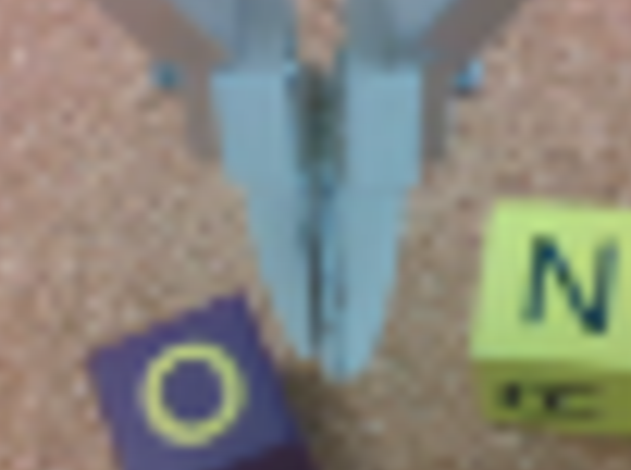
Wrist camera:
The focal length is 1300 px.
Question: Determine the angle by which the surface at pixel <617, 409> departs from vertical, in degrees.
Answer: approximately 2°

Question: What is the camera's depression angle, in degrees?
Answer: approximately 58°

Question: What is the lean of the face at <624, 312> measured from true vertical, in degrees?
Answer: approximately 88°

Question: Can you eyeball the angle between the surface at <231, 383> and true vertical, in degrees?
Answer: approximately 90°

